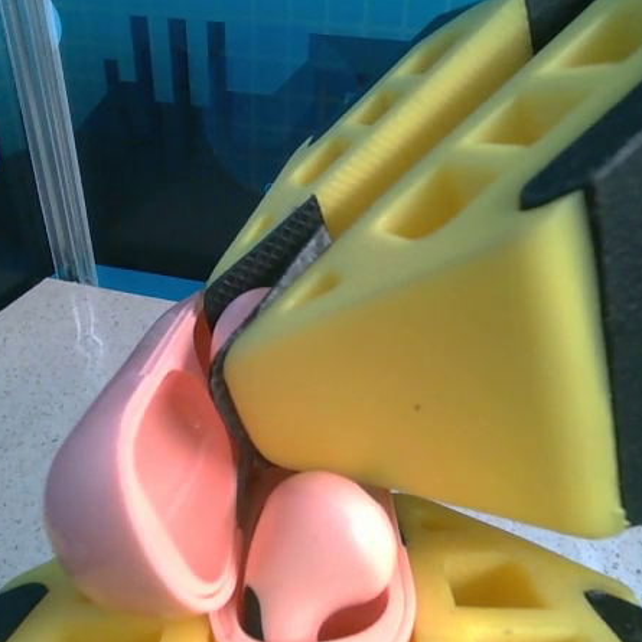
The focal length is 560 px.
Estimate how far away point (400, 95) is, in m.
0.082
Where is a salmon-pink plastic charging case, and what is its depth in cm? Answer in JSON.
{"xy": [143, 531], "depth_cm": 4.5}
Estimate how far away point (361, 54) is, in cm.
54.6
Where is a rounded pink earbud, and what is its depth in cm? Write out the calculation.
Position in the image: (323, 548)
Edge pixels: (256, 593), (378, 504)
Size in the image = sqrt((378 - 256)^2 + (593 - 504)^2) = 151 px
True size: about 1.5 cm
Distance from the camera = focal length * true size / size in the image = 560 * 1.5 / 151 = 5.6 cm
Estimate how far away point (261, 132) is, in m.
0.612
